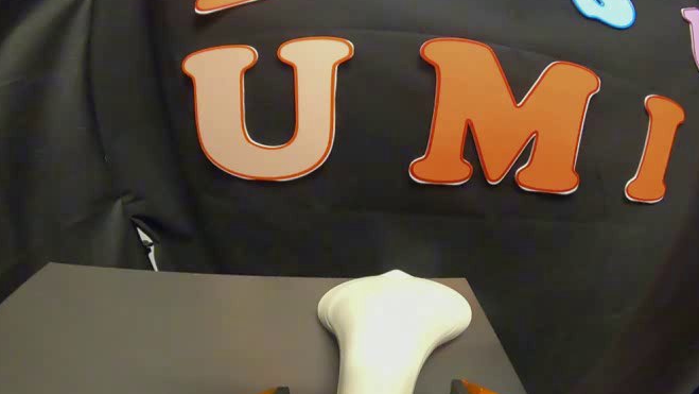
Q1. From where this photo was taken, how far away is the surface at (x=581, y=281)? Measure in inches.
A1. 26.1 inches

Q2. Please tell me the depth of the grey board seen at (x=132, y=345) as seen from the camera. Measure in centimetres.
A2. 20.4 centimetres

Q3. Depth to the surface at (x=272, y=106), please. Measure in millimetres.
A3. 661 millimetres

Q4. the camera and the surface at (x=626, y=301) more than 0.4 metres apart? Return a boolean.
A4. true

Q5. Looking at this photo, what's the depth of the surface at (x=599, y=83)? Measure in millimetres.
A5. 516 millimetres

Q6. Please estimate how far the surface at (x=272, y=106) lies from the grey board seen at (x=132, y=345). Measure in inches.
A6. 22.2 inches

